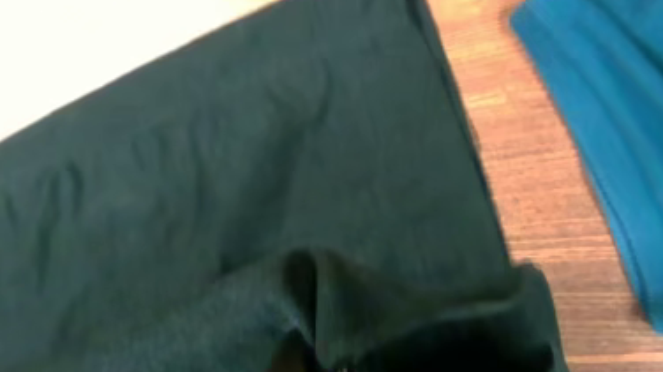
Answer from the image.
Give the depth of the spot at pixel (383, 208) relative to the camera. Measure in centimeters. 30.6
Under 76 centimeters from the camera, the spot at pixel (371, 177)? yes
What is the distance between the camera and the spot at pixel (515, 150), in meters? 0.284
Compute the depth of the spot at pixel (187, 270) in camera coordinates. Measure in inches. 13.9
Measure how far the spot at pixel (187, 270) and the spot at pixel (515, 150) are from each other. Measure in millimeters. 203
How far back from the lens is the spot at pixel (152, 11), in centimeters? 38.2
